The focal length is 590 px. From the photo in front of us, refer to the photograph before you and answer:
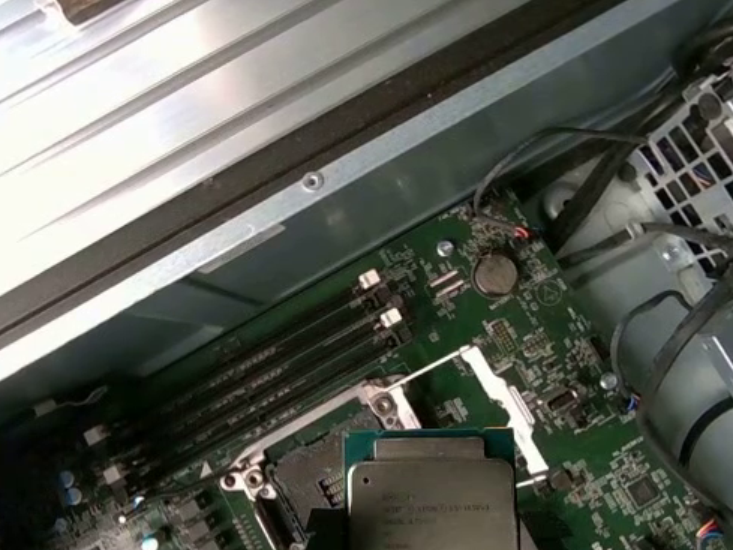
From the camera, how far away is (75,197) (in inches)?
12.57

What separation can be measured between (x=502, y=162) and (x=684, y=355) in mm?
134

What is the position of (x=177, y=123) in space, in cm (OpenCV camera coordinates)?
(-10.1, -8.1, 32.1)

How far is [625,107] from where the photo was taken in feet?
0.945

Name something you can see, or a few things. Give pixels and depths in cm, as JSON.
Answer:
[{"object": "cpu cover", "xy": [501, 390], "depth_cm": 28.2}]

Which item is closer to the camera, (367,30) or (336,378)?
(336,378)

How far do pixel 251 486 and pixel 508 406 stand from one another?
5.01 inches

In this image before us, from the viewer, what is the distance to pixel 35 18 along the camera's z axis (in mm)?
332

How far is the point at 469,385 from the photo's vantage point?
0.283 meters

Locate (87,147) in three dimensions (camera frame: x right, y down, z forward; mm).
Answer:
(-149, -68, 322)

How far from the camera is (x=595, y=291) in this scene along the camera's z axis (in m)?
0.299

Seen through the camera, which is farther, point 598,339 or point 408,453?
point 598,339

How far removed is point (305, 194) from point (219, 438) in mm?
181

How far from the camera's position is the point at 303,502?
0.279 m

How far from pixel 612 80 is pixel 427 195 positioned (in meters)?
0.086

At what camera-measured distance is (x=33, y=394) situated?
0.236 metres

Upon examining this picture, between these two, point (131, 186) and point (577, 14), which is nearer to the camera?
point (577, 14)

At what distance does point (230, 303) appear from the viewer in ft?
0.825
